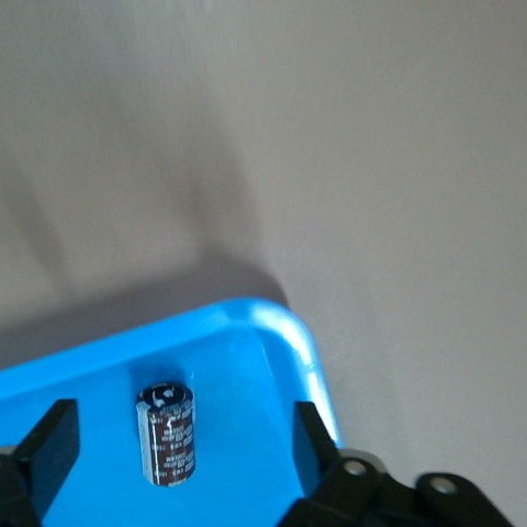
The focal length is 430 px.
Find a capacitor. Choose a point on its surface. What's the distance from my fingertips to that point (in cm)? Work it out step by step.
Where the fingertips would meet: pixel (185, 429), depth ≈ 16.4 cm
Capacitor: pixel (168, 434), depth ≈ 21.7 cm
Ahead = object depth − fingertip depth = 21.7 − 16.4 = 5.3 cm
Right of the fingertips ≈ -1.2 cm
Down from the fingertips ≈ 2.3 cm
Total distance = √(ahead² + right² + down²) = √(5.3² + (-1.2)² + 2.3²) = 5.9 cm
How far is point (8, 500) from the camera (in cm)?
8.9
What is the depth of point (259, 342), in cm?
23.4
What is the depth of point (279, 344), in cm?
21.1
